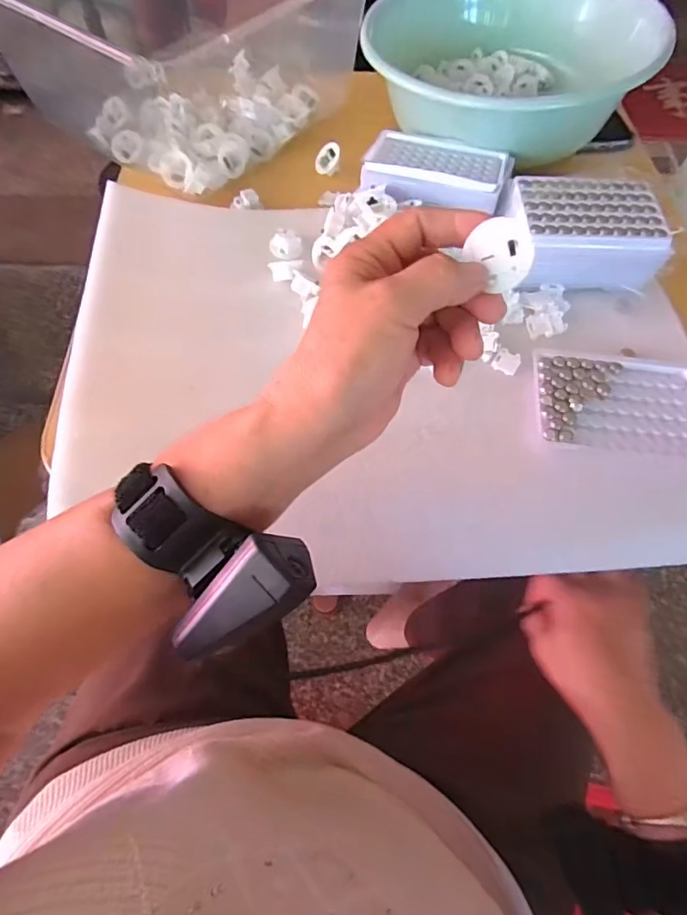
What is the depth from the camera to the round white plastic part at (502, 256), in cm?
23.3
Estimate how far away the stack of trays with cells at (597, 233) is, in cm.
44.3
